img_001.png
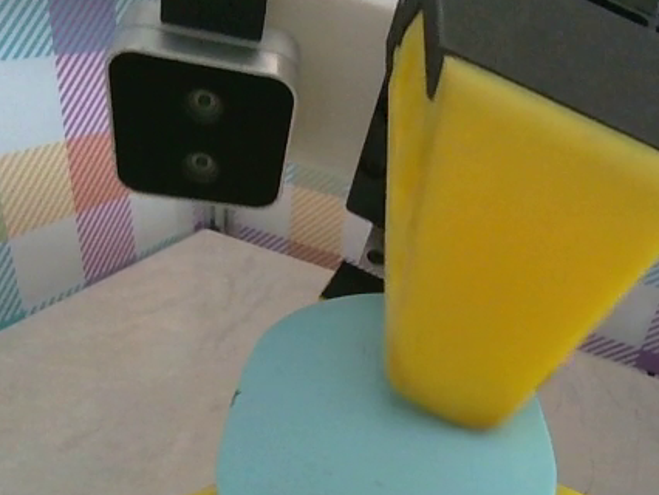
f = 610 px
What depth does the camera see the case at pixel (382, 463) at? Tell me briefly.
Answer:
0.06 m or so.
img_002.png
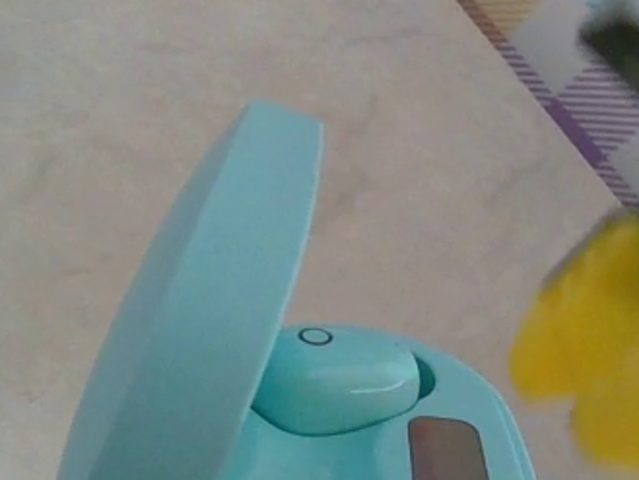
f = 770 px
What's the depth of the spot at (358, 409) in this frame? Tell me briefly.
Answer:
Depth: 0.09 m.
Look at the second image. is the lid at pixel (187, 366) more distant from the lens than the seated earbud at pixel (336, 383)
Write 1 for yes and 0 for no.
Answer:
0
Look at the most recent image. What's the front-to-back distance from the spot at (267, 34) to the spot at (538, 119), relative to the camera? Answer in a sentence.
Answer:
Depth difference is 0.17 m.
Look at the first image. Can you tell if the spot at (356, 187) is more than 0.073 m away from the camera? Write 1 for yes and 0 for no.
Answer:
1
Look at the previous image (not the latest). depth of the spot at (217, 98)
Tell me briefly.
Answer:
Depth: 0.14 m.
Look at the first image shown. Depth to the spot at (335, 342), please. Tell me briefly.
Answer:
Approximately 0.08 m.
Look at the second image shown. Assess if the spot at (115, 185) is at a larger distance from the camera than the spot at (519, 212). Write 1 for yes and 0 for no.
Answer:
0
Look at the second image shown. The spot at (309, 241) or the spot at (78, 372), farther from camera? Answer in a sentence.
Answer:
The spot at (309, 241) is farther.
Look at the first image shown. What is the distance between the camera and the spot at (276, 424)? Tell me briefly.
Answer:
About 0.07 m.
